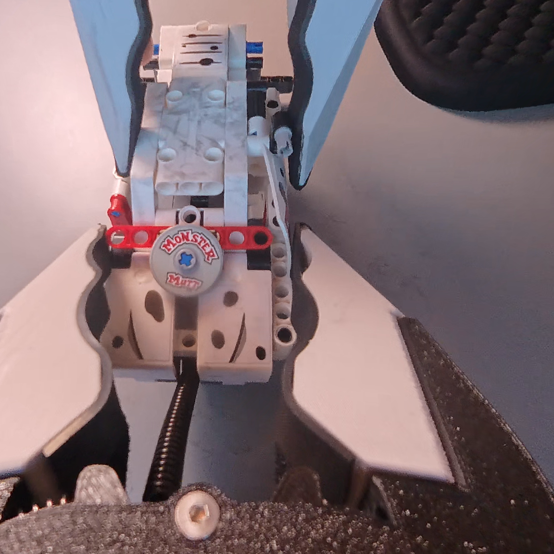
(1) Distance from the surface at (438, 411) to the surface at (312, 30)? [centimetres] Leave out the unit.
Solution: 10.8
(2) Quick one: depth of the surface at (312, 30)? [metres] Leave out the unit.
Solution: 0.118
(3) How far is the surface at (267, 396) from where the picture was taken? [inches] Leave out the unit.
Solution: 7.4
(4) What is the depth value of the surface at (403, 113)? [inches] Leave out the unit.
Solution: 10.6
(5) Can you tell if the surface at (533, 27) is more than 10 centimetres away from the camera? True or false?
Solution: True
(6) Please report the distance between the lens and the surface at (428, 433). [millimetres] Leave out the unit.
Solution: 73
